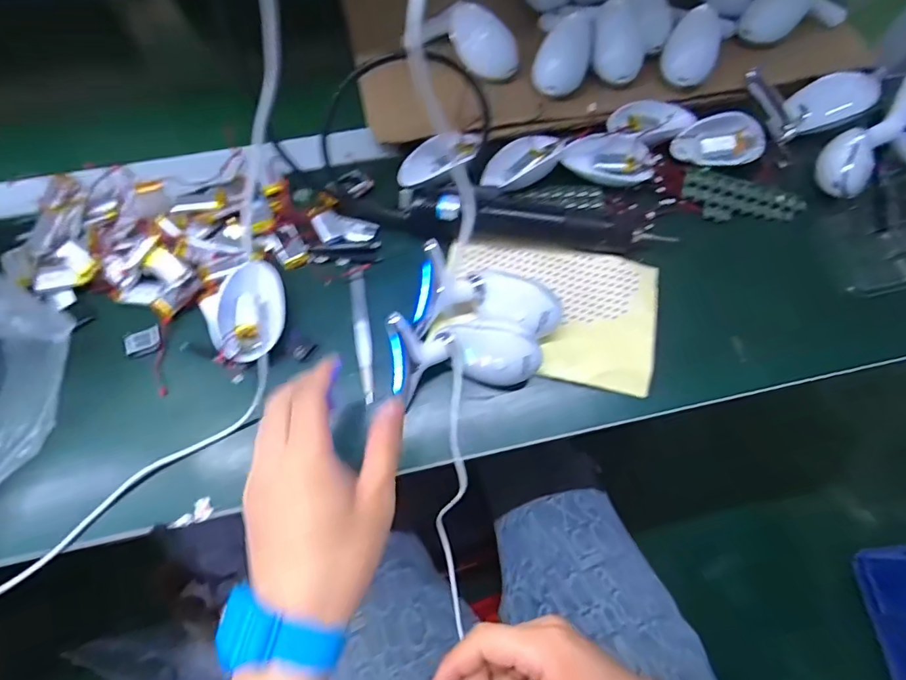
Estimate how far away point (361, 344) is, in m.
0.40
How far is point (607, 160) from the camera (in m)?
0.44
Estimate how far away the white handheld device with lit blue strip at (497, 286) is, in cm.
38.1
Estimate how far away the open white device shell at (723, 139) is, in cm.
46.2
